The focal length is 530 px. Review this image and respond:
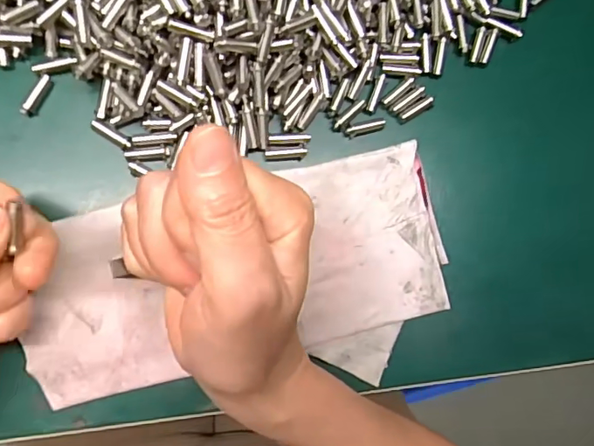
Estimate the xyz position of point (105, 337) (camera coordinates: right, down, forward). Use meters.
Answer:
(-0.089, 0.053, 0.245)

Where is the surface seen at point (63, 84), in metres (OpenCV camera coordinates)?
(-0.115, -0.068, 0.260)

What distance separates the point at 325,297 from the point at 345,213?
0.043m

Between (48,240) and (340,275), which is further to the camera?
(340,275)

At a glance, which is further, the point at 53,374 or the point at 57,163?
the point at 57,163

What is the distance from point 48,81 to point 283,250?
0.528 ft

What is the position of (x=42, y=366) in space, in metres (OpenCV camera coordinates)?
(-0.114, 0.064, 0.235)

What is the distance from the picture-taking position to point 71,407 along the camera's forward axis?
0.788 feet

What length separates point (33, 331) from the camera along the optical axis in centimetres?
24.0

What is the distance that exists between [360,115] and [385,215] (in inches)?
2.14

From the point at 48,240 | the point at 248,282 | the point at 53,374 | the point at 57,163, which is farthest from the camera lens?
the point at 57,163

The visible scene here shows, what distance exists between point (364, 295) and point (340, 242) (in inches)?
1.14

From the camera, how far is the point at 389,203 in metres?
0.270

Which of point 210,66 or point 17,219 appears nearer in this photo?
point 17,219

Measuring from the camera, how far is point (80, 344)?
0.794 feet

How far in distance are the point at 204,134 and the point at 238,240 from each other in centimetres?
3.2

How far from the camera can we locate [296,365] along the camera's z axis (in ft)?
0.644

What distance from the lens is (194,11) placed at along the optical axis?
9.26 inches

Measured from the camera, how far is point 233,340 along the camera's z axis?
0.520 feet

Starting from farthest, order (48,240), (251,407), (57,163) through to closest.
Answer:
(57,163), (48,240), (251,407)

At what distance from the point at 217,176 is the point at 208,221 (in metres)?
0.013

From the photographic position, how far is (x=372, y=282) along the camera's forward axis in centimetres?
26.6

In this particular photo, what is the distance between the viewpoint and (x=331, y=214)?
0.266 metres
